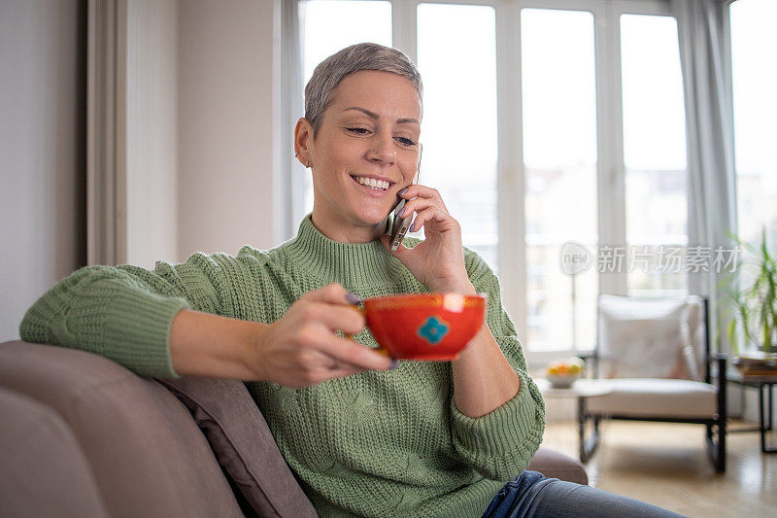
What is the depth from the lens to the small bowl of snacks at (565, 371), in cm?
361.9
